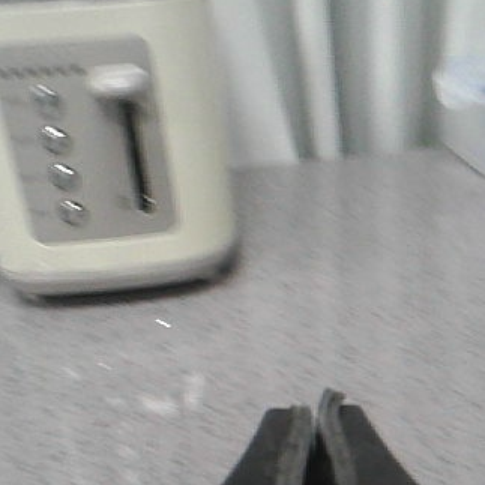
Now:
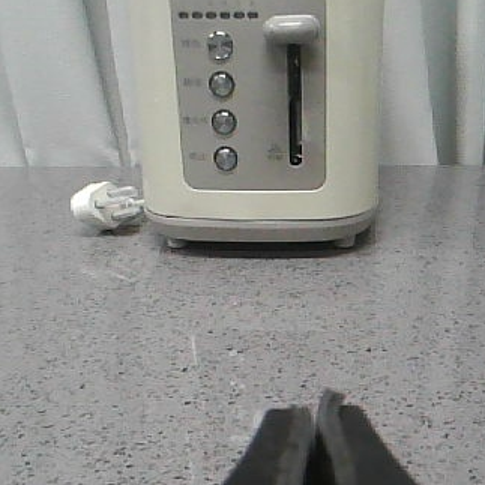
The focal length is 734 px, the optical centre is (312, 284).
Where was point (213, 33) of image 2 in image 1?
[38, 90]
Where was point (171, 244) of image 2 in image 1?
[29, 297]
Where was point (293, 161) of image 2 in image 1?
[142, 208]
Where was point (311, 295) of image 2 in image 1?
[176, 341]
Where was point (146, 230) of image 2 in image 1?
[0, 283]
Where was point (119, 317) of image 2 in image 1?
out of view
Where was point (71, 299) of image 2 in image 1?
out of view
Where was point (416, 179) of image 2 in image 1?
[275, 184]
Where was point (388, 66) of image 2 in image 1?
[234, 69]
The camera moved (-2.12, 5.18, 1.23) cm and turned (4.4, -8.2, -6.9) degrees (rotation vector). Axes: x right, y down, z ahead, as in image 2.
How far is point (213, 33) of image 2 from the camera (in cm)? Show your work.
In image 1: (38, 90)
Lens distortion: small
Without the rotation = (38, 90) rotated by (-4.4, 8.2, 6.9) degrees = (176, 132)
Shift in y = 132 - 33 = 99 px
Pixels from centre = 132 - 284 = -152 px
Depth = (focal length * move down - pixels from centre * move ahead) / shift = (734 * 5.18 - (-152) * 1.23) / 99 = (3802.12 - (-186.96)) / 99 = 3989.08 / 99 = 40.3 cm
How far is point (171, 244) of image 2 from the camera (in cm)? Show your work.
In image 1: (29, 297)
Lens distortion: small
Without the rotation = (29, 297) rotated by (-4.4, 8.2, 6.9) degrees = (141, 325)
Shift in y = 325 - 244 = 81 px
Pixels from centre = 325 - 284 = 41 px
Depth = (focal length * move down - pixels from centre * move ahead) / shift = (734 * 5.18 - 41 * 1.23) / 81 = (3802.12 - 50.43) / 81 = 3751.69 / 81 = 46.3 cm
